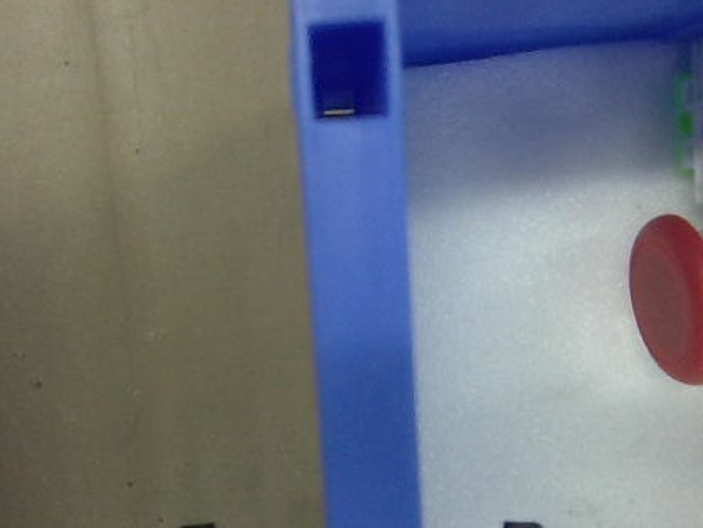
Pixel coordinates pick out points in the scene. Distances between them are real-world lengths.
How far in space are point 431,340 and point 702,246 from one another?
0.233 feet

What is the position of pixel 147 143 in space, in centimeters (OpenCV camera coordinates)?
(-5.8, -3.4, 21.7)

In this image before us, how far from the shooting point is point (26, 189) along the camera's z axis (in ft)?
0.716

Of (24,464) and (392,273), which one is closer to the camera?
(392,273)

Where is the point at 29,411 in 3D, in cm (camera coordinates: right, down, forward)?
(-9.6, 4.4, 22.6)

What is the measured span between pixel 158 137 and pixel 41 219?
42 mm

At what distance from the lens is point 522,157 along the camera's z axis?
8.21 inches

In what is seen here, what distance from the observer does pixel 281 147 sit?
0.218m

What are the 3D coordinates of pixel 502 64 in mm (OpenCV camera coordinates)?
(39, -52, 206)

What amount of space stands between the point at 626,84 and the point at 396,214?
141 mm

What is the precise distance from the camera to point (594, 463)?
219 mm

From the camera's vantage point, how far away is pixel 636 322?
21.2 cm

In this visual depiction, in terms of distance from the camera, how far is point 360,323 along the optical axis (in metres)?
0.089

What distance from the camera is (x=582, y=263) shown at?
0.212m

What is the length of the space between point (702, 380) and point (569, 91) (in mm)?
79

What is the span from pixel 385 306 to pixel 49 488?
18.1 cm

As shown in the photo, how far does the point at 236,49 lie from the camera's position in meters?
0.214

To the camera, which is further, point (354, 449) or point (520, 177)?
point (520, 177)

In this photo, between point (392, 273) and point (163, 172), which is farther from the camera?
point (163, 172)

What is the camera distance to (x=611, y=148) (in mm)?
208

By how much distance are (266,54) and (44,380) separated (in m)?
0.115
